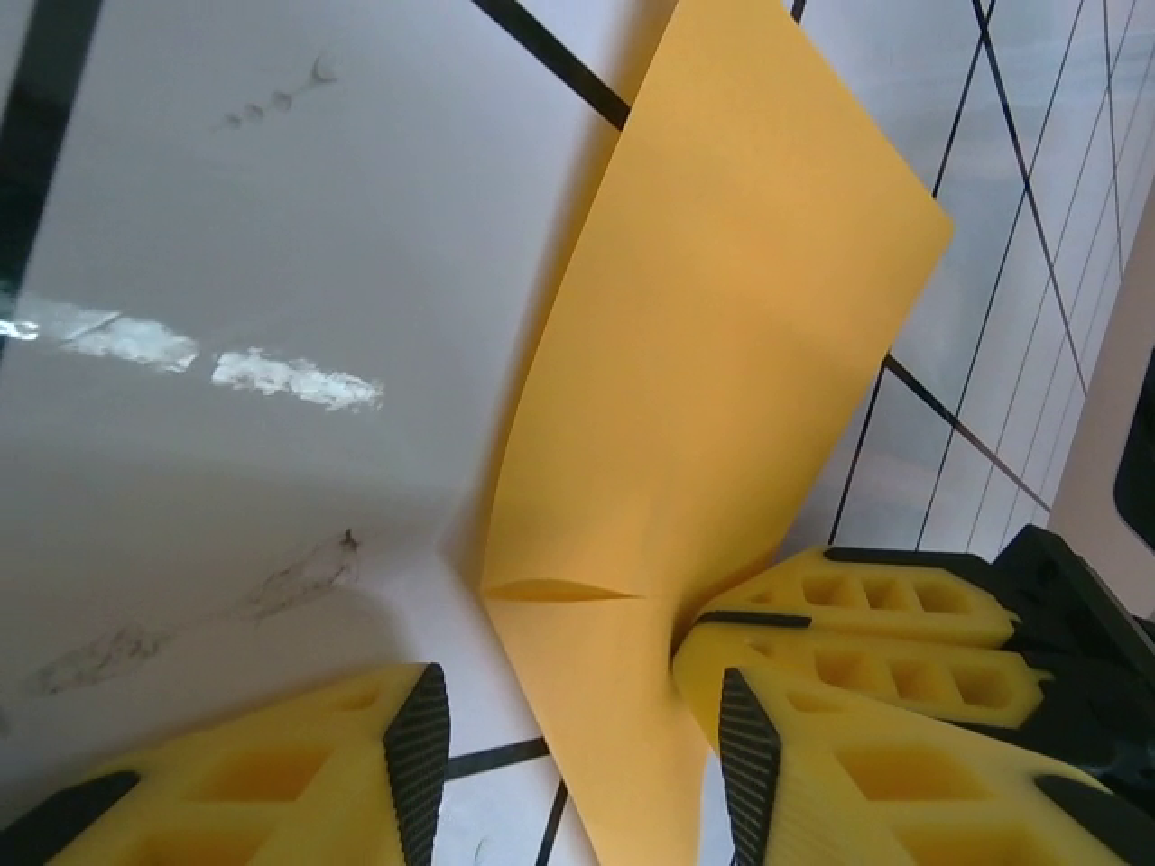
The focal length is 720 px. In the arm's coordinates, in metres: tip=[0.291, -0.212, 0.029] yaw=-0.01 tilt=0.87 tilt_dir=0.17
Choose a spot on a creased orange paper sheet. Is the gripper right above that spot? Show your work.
Creased orange paper sheet: pixel (760, 244)
Going straight down, the gripper lands at: (481, 638)
Error right in the image ≈ 0.063 m
Error up in the image ≈ 0.055 m
Image right, in the arm's axes = (cos(yaw), sin(yaw)) = (cos(-0.01), sin(-0.01)) = (1.000, -0.010)
Image up, in the arm's axes = (-sin(yaw), cos(yaw)) = (0.010, 1.000)
Move = error right · image right + error up · image up = 0.063 · (1.000, -0.010) + 0.055 · (0.010, 1.000) = (0.064, 0.054) m
New position = tip + move = (0.291, -0.212) + (0.064, 0.054) = (0.355, -0.158) m
Distance to move = √(0.064² + 0.054²) = 0.084 m
Lined up (within 0.02 m)? 0.084 ≥ 0.02, so no
